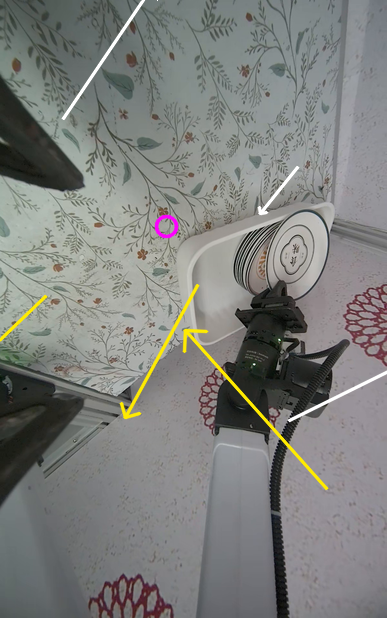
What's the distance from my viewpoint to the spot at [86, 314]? Looking through the camera, the spot at [86, 314] is about 371 millimeters away.
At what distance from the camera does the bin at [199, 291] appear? The bin at [199, 291] has a depth from the camera of 463 millimeters.
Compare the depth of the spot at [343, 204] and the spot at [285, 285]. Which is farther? When the spot at [343, 204] and the spot at [285, 285] are compared by camera distance, the farther is the spot at [343, 204].
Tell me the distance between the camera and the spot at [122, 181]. The spot at [122, 181] sits 294 millimeters from the camera.
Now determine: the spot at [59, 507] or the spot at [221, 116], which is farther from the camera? Checking the spot at [59, 507] against the spot at [221, 116], the farther from the camera turns out to be the spot at [59, 507].
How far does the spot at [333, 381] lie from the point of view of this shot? The distance between the camera and the spot at [333, 381] comes out to 443 millimeters.
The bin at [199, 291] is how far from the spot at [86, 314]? The spot at [86, 314] and the bin at [199, 291] are 210 millimeters apart.
